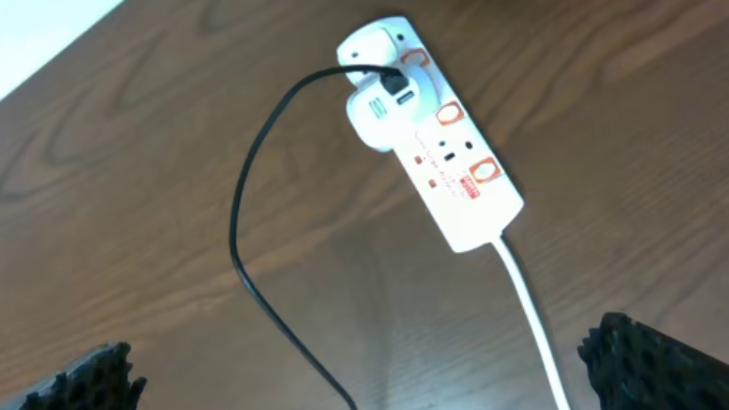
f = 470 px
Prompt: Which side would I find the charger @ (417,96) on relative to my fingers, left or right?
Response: From what I can see, right.

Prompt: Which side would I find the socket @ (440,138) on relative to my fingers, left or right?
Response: From what I can see, right.

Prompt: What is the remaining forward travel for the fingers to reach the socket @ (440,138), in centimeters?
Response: 28.6 centimeters or so.

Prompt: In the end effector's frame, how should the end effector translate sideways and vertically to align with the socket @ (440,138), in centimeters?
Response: Move 7.6 centimeters right and 3.8 centimeters down.

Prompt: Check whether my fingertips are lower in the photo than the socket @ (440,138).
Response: Yes.

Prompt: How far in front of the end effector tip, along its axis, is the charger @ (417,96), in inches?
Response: Roughly 10.8 inches ahead of the tips.

